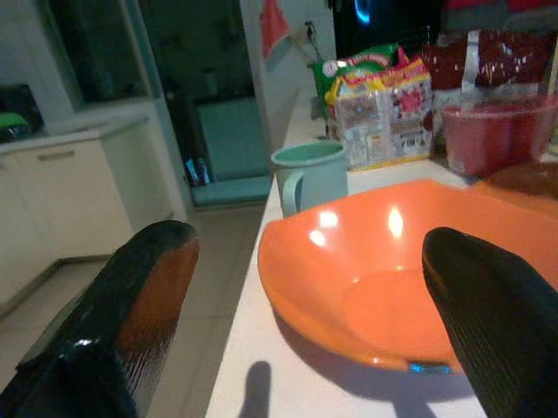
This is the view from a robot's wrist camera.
**What's the range from the camera to the red container at pixel column 493, row 135, in meters?**
0.409

**What's the range from the camera to the spot at pixel column 480, row 373, in meters?**
0.075

**What's the range from the camera to the spot at pixel column 109, row 268, in meters?**
0.071

**What's the range from the camera to the spot at pixel column 326, row 298, in meters?**
0.243

